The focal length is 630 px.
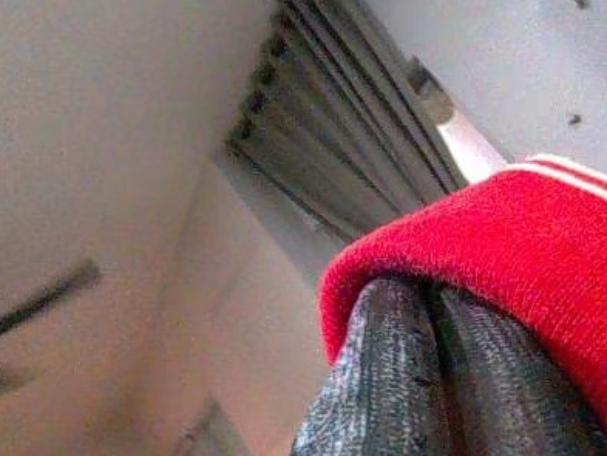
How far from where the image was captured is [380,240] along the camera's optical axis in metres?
0.093

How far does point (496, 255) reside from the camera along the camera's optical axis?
0.079m

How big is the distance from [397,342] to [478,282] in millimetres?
16

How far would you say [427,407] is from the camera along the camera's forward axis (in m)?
0.061

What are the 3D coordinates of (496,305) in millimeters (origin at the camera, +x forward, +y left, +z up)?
(78, -25, -10)

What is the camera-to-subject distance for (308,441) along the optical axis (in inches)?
2.47

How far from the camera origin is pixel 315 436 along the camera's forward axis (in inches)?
2.44

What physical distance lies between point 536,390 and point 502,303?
0.055 feet

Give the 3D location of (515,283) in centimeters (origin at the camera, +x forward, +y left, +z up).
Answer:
(7.5, -2.6, -0.7)

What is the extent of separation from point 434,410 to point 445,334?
0.016 m

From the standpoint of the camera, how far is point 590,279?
0.074m

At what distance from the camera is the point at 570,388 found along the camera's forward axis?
0.065 meters

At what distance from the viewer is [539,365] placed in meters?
0.066

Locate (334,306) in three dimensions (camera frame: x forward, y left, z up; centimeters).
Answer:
(10.3, -0.5, -1.3)

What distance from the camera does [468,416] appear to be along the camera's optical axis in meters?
0.063
